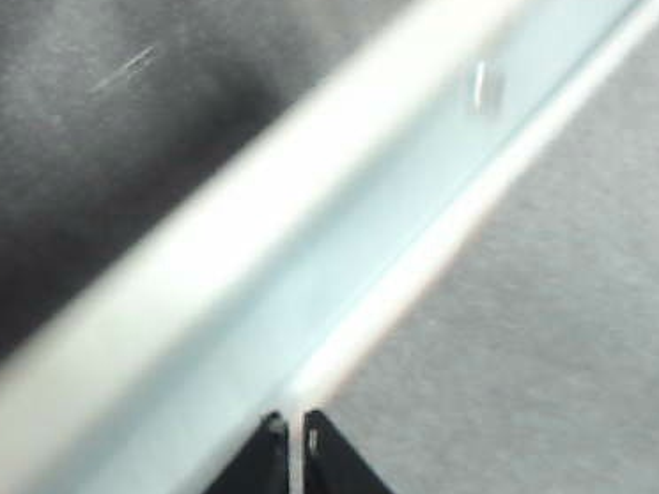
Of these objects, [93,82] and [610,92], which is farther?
[610,92]

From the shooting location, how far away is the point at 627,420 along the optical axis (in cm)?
27.2

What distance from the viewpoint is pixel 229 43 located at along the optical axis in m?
0.267

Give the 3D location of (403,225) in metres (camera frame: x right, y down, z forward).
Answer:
(0.022, -0.006, 0.240)

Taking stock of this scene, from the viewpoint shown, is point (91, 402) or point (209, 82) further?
point (209, 82)

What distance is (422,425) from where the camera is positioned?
0.249 meters

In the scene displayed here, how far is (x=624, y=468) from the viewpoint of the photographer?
267mm

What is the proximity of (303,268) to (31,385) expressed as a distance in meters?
0.080

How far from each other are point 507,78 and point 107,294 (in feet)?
0.480

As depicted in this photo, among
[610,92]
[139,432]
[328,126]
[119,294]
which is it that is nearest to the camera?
[139,432]

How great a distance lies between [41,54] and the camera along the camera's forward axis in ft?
0.824

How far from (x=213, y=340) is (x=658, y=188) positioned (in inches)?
7.22

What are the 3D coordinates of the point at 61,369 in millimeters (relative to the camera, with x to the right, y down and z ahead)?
(-73, 33, 216)

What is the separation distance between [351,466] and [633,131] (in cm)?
24.7

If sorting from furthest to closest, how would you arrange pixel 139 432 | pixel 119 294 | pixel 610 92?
pixel 610 92, pixel 119 294, pixel 139 432

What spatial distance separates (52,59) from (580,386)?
0.201 meters

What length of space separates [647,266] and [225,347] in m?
0.163

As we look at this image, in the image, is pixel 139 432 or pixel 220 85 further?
pixel 220 85

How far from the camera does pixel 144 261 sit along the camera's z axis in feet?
0.776

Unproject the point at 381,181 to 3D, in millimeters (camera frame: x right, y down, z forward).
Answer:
(16, -20, 242)

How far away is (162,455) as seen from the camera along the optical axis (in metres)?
0.198

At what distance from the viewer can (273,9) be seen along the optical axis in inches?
10.81

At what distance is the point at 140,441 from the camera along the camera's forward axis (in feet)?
0.656
